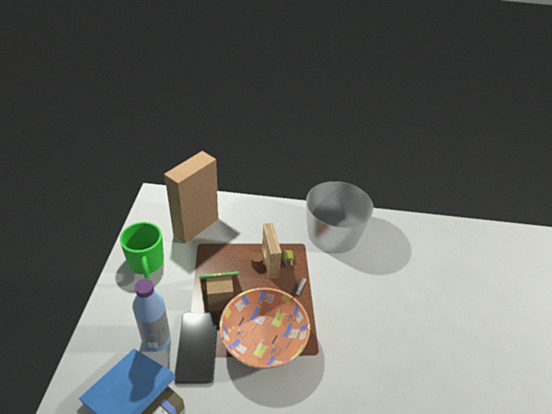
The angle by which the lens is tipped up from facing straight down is 46°.
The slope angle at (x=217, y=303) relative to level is 90°.
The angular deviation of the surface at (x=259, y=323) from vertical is 90°.
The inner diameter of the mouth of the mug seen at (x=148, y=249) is 3.0 inches.
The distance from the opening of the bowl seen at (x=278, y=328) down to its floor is 1.7 inches.
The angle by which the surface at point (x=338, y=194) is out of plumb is 7°.
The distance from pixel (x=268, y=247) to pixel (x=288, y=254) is 3.3 inches.
